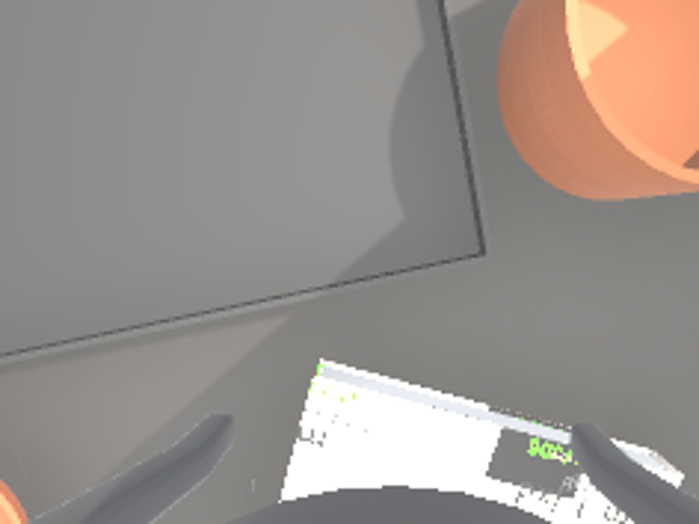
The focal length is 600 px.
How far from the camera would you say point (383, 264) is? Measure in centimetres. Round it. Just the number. 24
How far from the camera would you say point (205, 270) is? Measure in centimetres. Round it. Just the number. 25
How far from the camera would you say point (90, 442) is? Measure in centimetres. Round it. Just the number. 25
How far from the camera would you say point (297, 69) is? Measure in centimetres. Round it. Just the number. 24
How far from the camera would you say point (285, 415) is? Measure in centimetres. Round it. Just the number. 25
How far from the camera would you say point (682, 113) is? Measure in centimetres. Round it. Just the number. 23
